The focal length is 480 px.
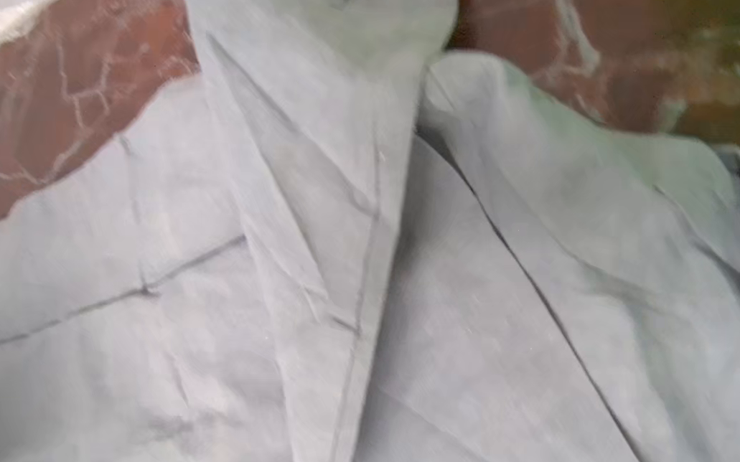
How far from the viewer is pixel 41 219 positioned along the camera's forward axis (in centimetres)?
39.5

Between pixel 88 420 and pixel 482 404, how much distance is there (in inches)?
11.27

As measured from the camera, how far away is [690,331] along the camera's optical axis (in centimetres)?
17.0

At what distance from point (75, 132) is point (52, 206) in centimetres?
5.7

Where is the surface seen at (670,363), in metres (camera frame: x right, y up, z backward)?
(0.112, -0.047, -0.171)

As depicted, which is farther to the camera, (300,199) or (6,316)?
(6,316)

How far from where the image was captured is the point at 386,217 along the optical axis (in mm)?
187

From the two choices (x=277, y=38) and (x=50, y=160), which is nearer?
(x=277, y=38)

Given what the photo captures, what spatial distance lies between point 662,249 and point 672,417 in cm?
5.9

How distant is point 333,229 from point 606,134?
11.3cm

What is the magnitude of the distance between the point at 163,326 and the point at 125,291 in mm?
52

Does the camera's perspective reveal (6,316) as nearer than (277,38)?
No

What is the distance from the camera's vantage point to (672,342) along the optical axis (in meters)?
0.172

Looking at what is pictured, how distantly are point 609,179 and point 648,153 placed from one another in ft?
0.067

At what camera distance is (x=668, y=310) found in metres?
0.173

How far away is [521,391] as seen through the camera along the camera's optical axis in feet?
0.624

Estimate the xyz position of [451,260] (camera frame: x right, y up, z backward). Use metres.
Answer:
(0.036, -0.013, -0.209)

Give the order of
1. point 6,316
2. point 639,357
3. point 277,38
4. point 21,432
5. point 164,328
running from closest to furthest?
point 639,357 < point 277,38 < point 164,328 < point 21,432 < point 6,316

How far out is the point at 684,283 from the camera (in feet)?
0.564

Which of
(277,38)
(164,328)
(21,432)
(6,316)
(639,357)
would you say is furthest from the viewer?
(6,316)

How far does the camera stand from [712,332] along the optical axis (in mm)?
168

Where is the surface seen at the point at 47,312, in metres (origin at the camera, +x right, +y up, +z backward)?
(-0.244, -0.060, -0.377)

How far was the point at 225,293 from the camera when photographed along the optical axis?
0.914ft
